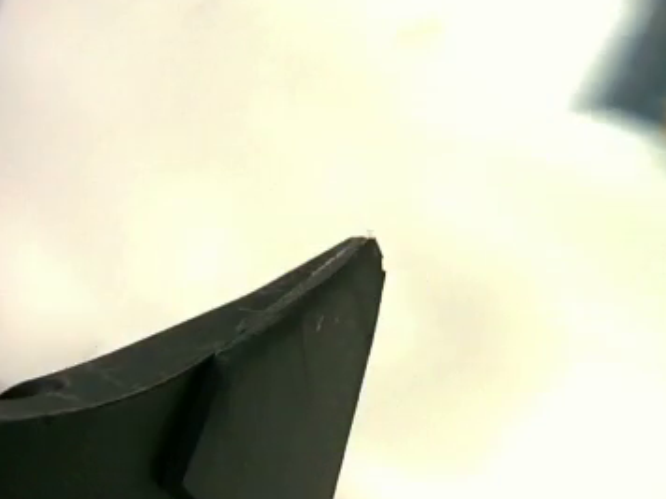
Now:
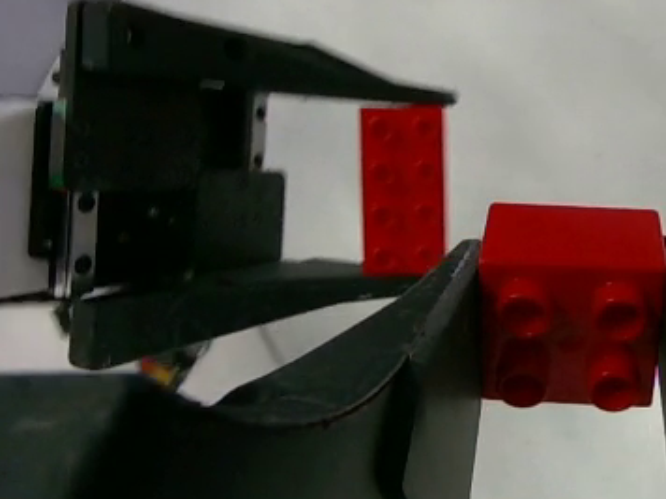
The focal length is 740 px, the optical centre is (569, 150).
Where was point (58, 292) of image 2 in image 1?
out of view
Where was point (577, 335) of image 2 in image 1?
moved
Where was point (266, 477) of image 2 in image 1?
on the gripper
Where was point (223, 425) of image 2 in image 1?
on the gripper
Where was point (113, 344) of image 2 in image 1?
out of view
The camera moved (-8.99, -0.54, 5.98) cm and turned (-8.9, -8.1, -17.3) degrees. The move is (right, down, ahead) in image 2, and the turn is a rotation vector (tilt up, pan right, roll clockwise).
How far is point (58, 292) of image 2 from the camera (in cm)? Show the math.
Same point in image 1: out of view, so can't triangulate
Depth: about 23.2 cm
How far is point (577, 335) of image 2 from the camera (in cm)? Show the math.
Same point in image 1: it moved, so can't triangulate
Depth: about 12.9 cm
